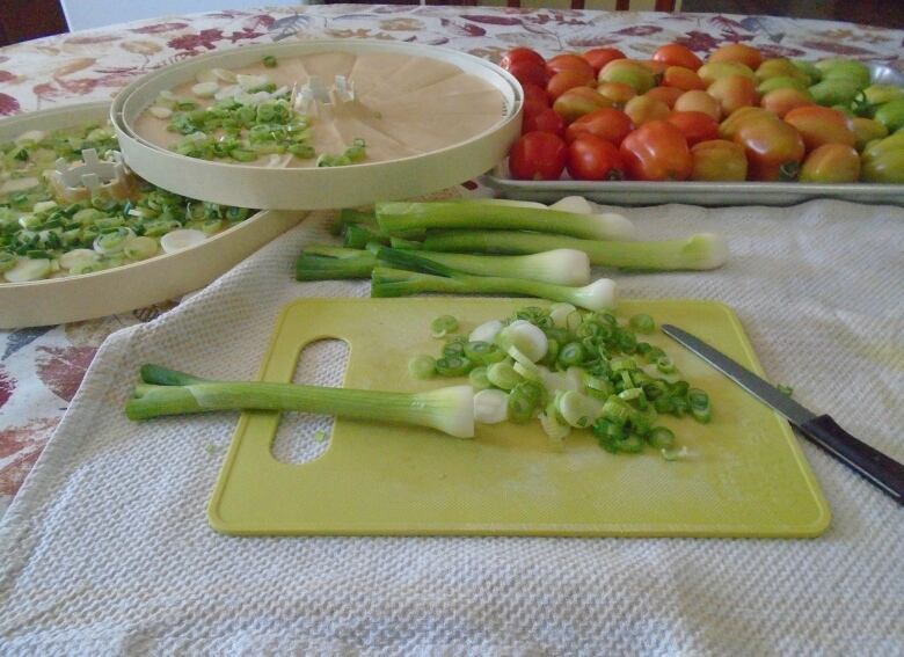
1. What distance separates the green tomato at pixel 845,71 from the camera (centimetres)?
Depth: 107.1 cm.
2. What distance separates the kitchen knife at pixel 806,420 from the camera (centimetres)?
Depth: 70.8 cm.
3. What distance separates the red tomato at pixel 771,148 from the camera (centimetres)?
Depth: 93.4 cm.
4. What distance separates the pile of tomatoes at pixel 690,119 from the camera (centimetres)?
Depth: 96.6 cm.
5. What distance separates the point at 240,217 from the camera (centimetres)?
Depth: 86.1 cm.
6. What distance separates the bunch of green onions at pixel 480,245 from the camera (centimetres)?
Depth: 85.6 cm.
